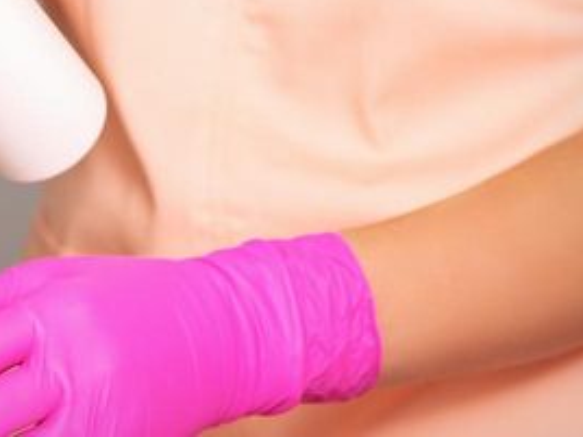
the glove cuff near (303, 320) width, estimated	5.8 cm
